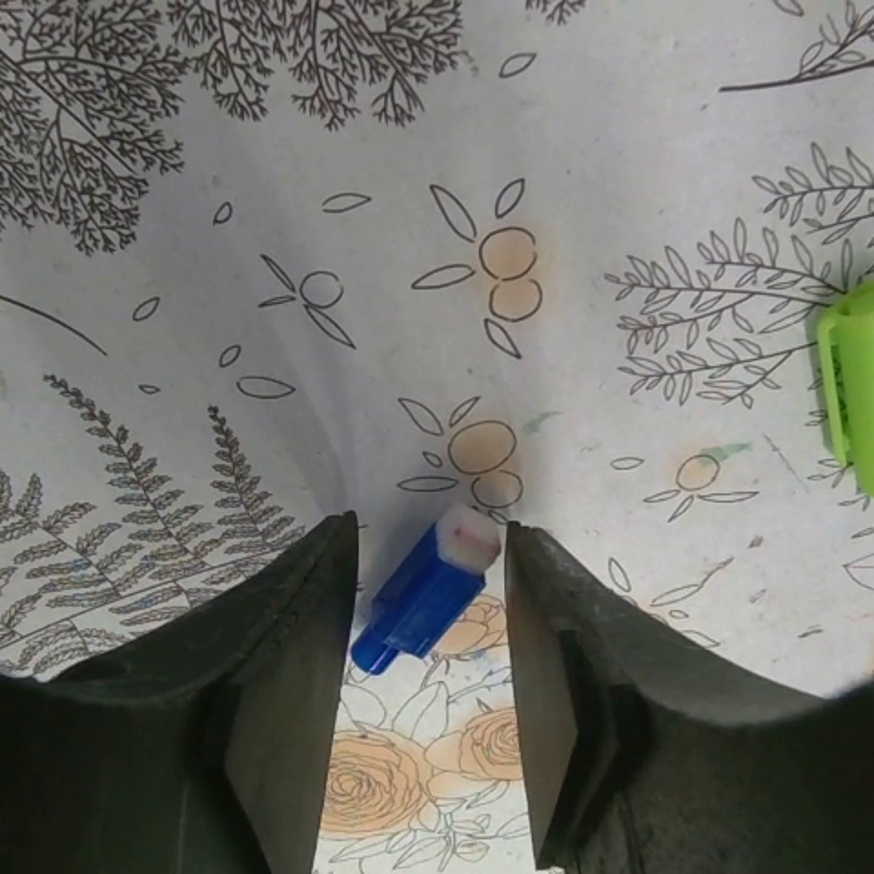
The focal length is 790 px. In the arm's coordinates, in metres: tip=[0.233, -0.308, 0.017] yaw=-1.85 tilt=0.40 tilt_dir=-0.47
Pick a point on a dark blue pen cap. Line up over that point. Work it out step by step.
Dark blue pen cap: pixel (434, 583)
Where the gripper would land: (423, 539)
Offset right in the picture ~ 0.002 m
Offset up in the picture ~ -0.007 m
Picture right, in the arm's axes = (cos(yaw), sin(yaw)) = (cos(-1.85), sin(-1.85)) = (-0.276, -0.961)
Picture up, in the arm's axes = (-sin(yaw), cos(yaw)) = (0.961, -0.276)
Move = offset right * picture right + offset up * picture up = 0.002 * (-0.276, -0.961) + (-0.007) * (0.961, -0.276) = (-0.007, 0.000) m
Goal = tip + move = (0.233, -0.308) + (-0.007, 0.000) = (0.226, -0.308) m
Length of the move = sqrt((-0.007)**2 + 0.000**2) = 0.007 m
Lined up before moving (within 0.02 m)? 0.007 < 0.02, so yes
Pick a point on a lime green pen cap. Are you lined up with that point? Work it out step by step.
Lime green pen cap: pixel (867, 323)
Where the gripper would land: (423, 539)
Offset right in the picture ~ 0.074 m
Offset up in the picture ~ 0.044 m
Picture right, in the arm's axes = (cos(yaw), sin(yaw)) = (cos(-1.85), sin(-1.85)) = (-0.276, -0.961)
Picture up, in the arm's axes = (-sin(yaw), cos(yaw)) = (0.961, -0.276)
Move = offset right * picture right + offset up * picture up = 0.074 * (-0.276, -0.961) + 0.044 * (0.961, -0.276) = (0.022, -0.083) m
Goal = tip + move = (0.233, -0.308) + (0.022, -0.083) = (0.255, -0.391) m
Length of the move = sqrt(0.022**2 + (-0.083)**2) = 0.086 m
Lined up (within 0.02 m)? 0.086 >= 0.02, so no
